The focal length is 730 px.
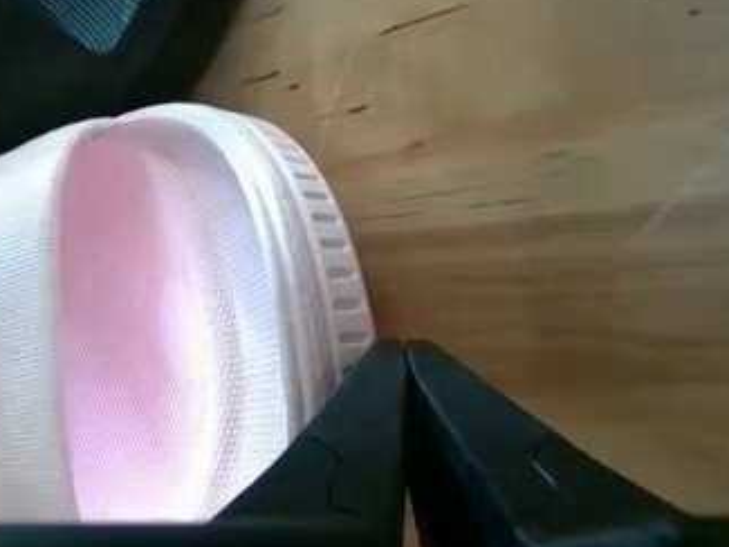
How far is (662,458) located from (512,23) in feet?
0.242

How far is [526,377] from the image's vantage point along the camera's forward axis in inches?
4.94

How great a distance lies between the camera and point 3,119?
18.0cm

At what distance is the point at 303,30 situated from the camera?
15.6cm

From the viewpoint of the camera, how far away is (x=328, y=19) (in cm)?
15.2

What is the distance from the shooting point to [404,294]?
142mm

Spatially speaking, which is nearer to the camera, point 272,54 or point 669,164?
point 669,164

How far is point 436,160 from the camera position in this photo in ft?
0.445

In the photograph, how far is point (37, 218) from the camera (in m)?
0.129

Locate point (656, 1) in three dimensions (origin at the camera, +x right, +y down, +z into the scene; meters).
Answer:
(0.043, -0.041, 0.108)

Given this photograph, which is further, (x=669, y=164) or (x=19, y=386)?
(x=19, y=386)

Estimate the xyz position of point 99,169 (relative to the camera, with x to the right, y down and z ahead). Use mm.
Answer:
(-52, -20, 140)

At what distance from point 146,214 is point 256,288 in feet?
0.100

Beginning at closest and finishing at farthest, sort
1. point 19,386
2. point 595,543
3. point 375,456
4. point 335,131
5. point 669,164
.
point 595,543
point 375,456
point 669,164
point 19,386
point 335,131

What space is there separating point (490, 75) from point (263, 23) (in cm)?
6.3

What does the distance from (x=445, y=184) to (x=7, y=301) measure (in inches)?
3.25

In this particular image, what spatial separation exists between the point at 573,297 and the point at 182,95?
11.4 centimetres

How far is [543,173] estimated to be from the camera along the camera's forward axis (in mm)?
121

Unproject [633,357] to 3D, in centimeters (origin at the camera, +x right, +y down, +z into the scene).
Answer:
(4.1, 1.3, 11.3)

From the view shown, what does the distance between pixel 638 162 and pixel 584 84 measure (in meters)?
0.016

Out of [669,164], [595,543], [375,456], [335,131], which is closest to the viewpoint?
[595,543]

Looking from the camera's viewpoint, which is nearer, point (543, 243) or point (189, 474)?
point (543, 243)

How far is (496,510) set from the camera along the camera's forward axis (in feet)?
0.208
